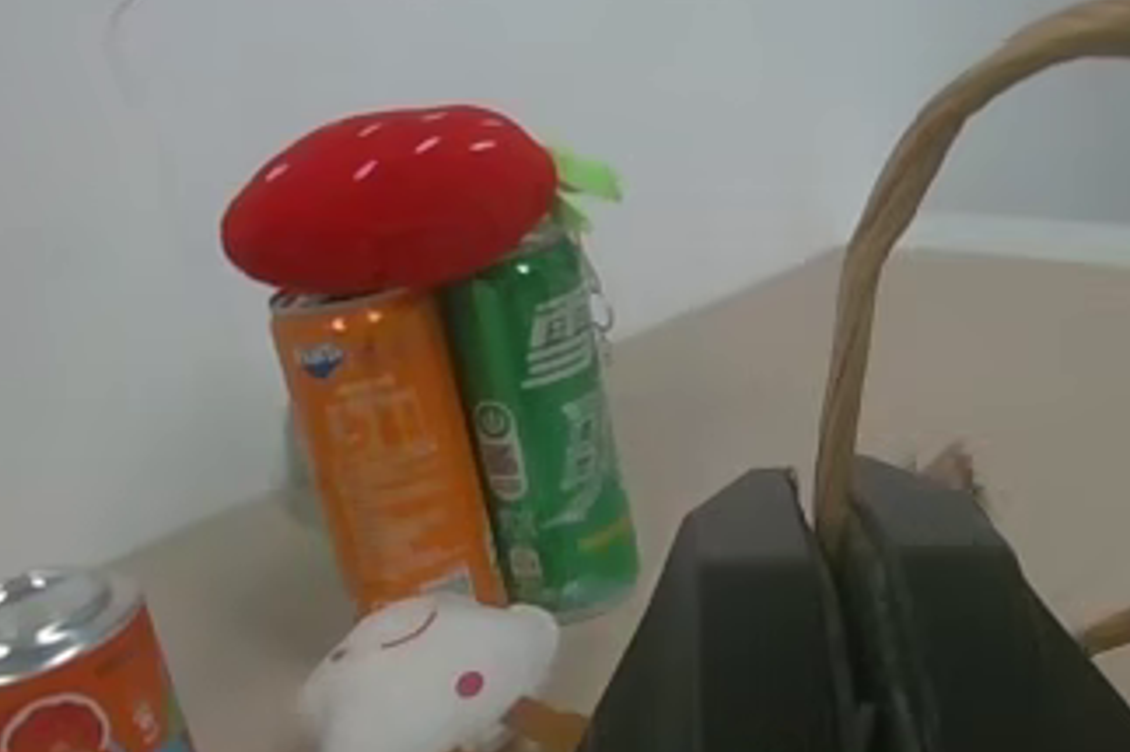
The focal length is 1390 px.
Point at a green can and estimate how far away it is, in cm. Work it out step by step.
Pixel: (526, 337)
Edges: (508, 256), (580, 613)
Apparent span = sqrt((580 - 508)**2 + (613 - 256)**2) = 364 px
Physical span ~ 13.6 cm
Distance from the camera = focal length * physical span / apparent span = 1390 * 13.6 / 364 = 51.9 cm
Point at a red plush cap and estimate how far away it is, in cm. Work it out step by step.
Pixel: (407, 197)
Edges: (226, 219), (553, 181)
Apparent span = sqrt((553 - 226)**2 + (219 - 181)**2) = 329 px
Physical span ~ 10.9 cm
Distance from the camera = focal length * physical span / apparent span = 1390 * 10.9 / 329 = 46.1 cm
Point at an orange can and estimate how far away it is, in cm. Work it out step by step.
Pixel: (362, 362)
Edges: (310, 467), (467, 430)
Apparent span = sqrt((467 - 310)**2 + (467 - 430)**2) = 161 px
Physical span ~ 5.6 cm
Distance from the camera = focal length * physical span / apparent span = 1390 * 5.6 / 161 = 48.3 cm
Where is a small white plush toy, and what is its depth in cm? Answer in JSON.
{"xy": [432, 680], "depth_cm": 43.1}
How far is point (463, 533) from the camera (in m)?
0.495
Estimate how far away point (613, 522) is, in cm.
52.8
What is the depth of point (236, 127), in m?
0.671
